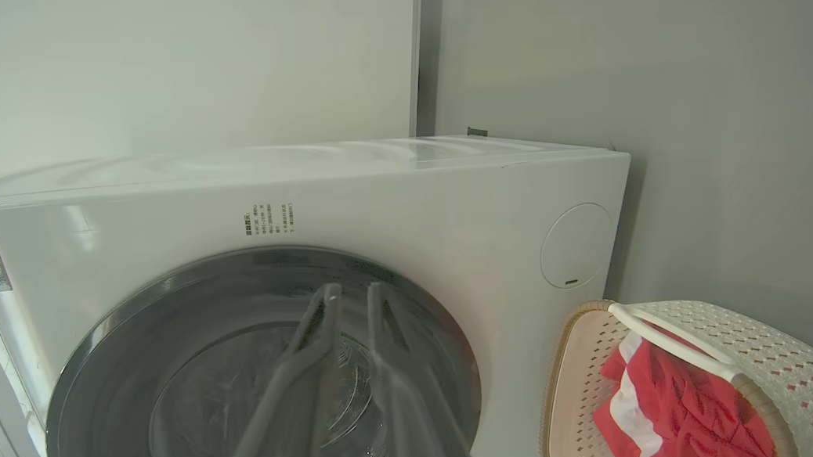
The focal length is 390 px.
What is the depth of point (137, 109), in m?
0.800
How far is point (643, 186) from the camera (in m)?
0.478
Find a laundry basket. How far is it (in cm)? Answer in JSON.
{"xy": [796, 386], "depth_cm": 26.2}
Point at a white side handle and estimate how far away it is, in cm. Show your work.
Location: (713, 360)
Edge pixels: (611, 305), (735, 374)
Apparent span = sqrt((735 - 611)^2 + (374 - 305)^2) = 142 px
Real span ≈ 10.5 cm
Distance from the camera = focal length * real span / apparent span = 390 * 10.5 / 142 = 28.8 cm
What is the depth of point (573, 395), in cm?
47.5
